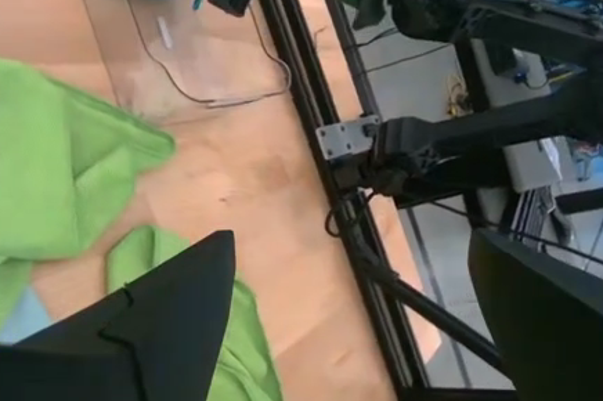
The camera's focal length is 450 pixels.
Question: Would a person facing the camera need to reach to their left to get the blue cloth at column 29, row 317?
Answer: no

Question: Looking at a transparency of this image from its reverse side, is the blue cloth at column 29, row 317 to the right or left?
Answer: right

